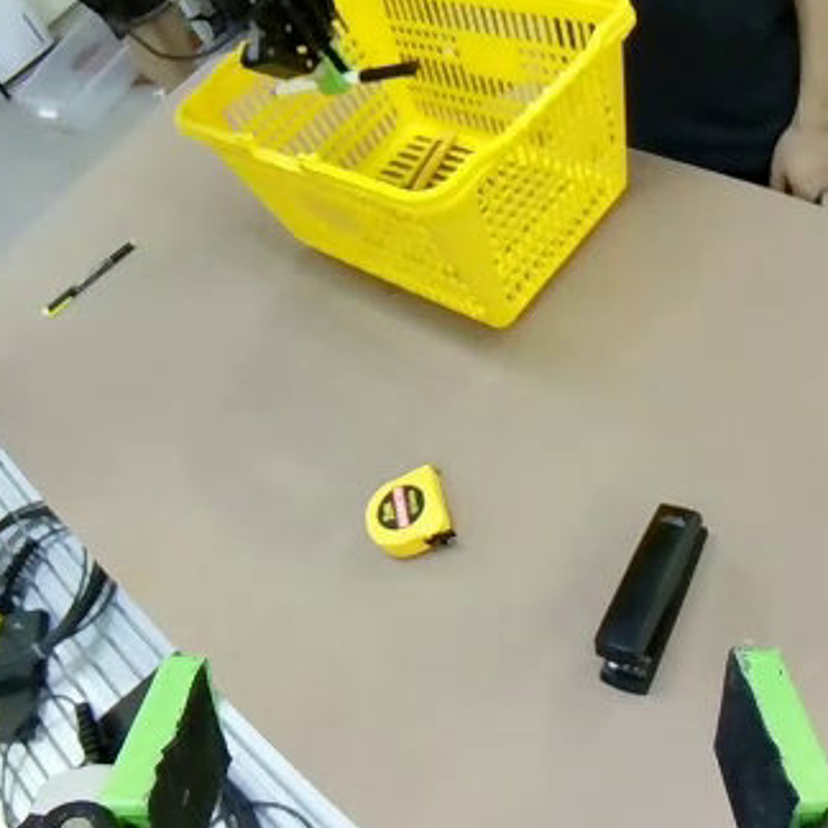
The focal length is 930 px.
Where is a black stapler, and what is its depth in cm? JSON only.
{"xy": [637, 627], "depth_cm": 54.1}
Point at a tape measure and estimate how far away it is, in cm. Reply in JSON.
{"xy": [410, 520], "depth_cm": 65.9}
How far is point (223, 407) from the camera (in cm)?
81.8
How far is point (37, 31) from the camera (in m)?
3.69
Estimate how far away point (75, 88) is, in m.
3.21
